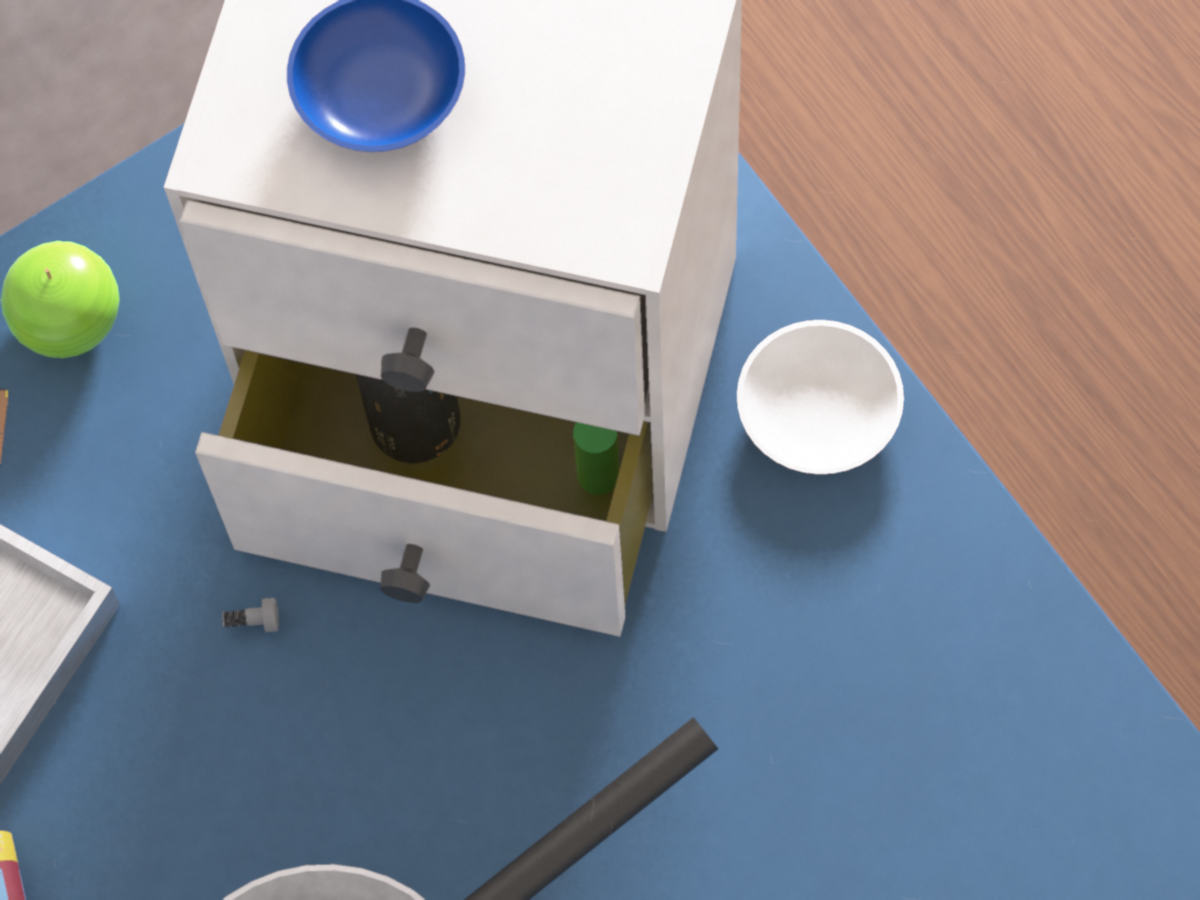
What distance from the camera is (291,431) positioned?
1.853 m

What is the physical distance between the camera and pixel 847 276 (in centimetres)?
270.9

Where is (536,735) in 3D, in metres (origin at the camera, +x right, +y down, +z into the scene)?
(-0.036, 0.160, 1.791)

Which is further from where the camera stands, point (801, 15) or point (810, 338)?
point (801, 15)

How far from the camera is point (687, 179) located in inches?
60.80

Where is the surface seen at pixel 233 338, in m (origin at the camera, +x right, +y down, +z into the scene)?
(-0.194, -0.059, 1.685)

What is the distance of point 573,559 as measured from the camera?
5.569ft

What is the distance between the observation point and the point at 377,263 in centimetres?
154.4

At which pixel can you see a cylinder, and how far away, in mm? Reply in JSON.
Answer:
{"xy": [596, 458], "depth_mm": 1779}

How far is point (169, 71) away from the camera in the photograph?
2.381 m

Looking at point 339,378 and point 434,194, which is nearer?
point 434,194

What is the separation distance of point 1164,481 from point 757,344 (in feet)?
2.786

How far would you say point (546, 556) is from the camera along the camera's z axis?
67.07 inches

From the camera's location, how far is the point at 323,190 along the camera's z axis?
1.549 m

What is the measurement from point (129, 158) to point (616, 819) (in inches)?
21.46

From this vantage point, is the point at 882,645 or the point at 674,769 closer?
the point at 674,769

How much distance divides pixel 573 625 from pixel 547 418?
0.128 meters

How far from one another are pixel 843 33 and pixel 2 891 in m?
1.330
